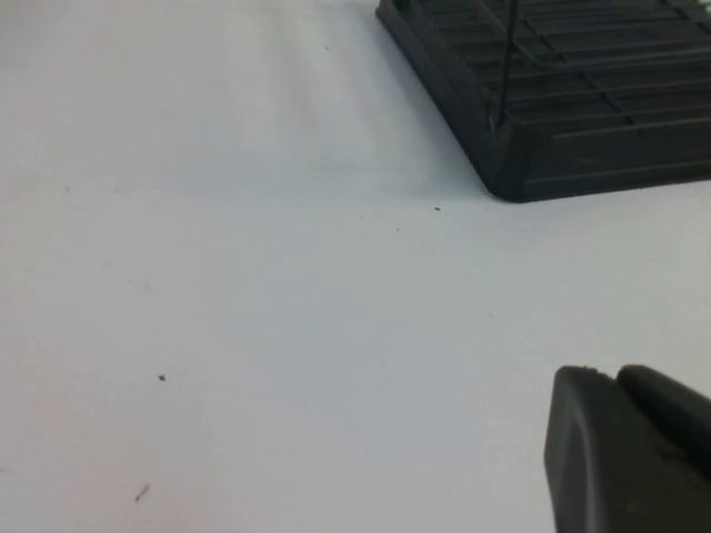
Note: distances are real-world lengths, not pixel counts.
Operator: how far is it the point at (428, 376) to the point at (117, 150)
Robot: 27.0 cm
Operator: Pick the nearer of the point at (394, 114) and the point at (219, 444).
Robot: the point at (219, 444)
Operator: Find the difference in distance from the camera, the point at (428, 376) versus the point at (554, 465).
Robot: 18.0 cm
Operator: How far does the camera sit from the point at (222, 120)?
Robot: 47.2 cm
Operator: Let me know the depth of the point at (528, 479).
Robot: 25.1 cm
